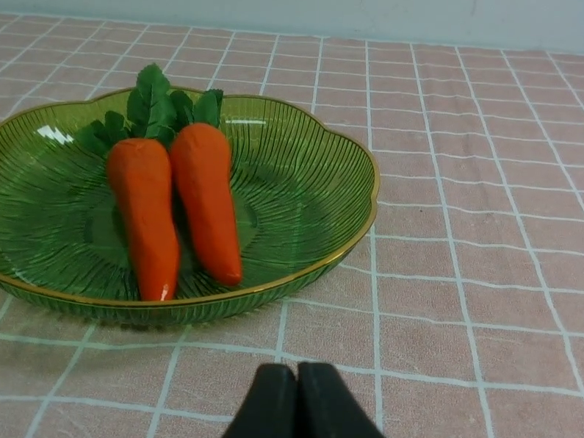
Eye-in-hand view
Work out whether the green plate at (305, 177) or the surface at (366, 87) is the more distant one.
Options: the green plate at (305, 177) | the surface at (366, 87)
the surface at (366, 87)
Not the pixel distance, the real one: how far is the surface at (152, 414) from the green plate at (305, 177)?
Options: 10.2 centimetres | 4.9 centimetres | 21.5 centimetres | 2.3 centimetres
21.5 centimetres
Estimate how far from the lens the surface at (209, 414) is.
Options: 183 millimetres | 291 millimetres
291 millimetres
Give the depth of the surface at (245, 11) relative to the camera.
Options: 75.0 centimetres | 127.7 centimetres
75.0 centimetres
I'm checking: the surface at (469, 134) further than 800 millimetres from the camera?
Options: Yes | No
No
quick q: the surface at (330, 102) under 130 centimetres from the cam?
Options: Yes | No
Yes
